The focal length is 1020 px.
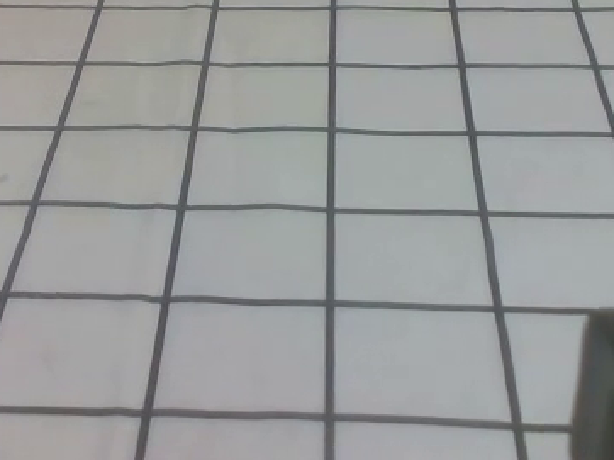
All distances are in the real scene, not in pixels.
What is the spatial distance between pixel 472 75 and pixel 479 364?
0.427 feet

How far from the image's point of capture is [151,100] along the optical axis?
35.9 cm

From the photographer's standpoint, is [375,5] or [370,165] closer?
[370,165]

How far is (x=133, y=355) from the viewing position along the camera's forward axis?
0.279 m

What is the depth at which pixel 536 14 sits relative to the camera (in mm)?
397

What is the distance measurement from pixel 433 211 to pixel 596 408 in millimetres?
209

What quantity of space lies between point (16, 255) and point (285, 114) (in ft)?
0.344

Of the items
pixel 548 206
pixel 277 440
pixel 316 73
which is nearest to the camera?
pixel 277 440

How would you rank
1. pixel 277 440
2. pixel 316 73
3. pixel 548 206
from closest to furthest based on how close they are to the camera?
pixel 277 440
pixel 548 206
pixel 316 73

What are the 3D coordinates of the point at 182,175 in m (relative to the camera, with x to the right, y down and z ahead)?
(-0.041, -0.018, 0.331)

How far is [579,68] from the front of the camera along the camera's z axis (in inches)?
14.62

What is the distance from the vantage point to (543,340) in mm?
283

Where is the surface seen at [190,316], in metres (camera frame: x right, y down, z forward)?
(-0.033, 0.024, 0.289)

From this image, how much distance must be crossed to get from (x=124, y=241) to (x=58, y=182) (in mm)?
37

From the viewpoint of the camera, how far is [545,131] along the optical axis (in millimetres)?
346

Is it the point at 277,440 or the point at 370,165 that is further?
the point at 370,165

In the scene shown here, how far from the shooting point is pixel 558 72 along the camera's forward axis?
37.0 cm

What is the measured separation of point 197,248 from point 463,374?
0.286 feet

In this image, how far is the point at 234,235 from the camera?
312 millimetres

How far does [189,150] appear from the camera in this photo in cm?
34.0

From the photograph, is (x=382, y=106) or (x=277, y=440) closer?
(x=277, y=440)

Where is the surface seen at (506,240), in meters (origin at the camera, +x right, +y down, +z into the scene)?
(0.059, 0.003, 0.310)

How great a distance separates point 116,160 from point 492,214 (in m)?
0.123
